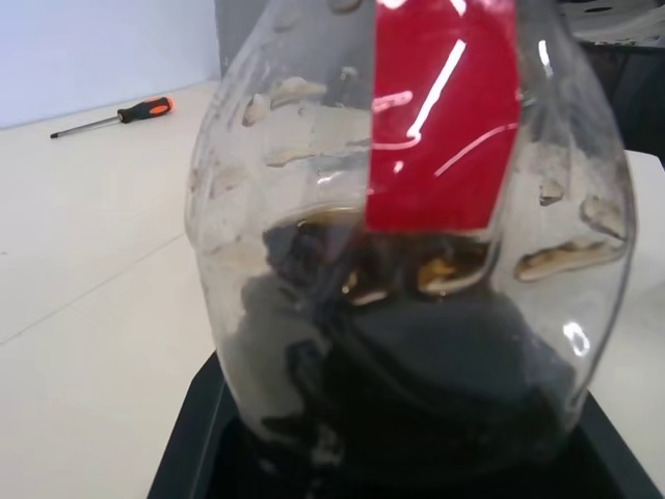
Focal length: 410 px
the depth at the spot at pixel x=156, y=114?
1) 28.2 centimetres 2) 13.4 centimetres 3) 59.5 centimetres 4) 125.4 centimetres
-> 3
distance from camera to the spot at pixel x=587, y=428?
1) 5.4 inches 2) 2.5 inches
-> 2
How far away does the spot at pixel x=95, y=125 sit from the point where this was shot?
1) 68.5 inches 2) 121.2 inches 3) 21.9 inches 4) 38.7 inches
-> 3
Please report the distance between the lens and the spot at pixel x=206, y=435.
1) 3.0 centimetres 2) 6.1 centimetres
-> 2
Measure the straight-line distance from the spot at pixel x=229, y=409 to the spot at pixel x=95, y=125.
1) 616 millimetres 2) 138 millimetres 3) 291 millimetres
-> 1
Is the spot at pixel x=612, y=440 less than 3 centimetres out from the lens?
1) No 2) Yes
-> 1
